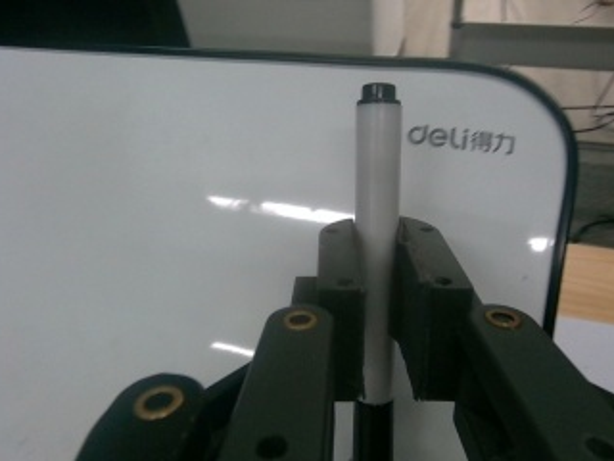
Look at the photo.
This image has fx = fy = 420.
Query: Report the point-to-point distance between the point at [236, 356] and the point at [499, 352]. Answer in cm. A rough figure will do. Format: JSON
Result: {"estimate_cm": 9}
Query: Pick the nearer of the point at [43, 223] and the point at [348, 256]. Format: JSON
Result: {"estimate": "point at [348, 256]"}
Query: Distance of the pen from the lens in cm? A rough figure will do. Format: JSON
Result: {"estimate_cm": 9}
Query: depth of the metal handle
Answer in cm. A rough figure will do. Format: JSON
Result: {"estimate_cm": null}
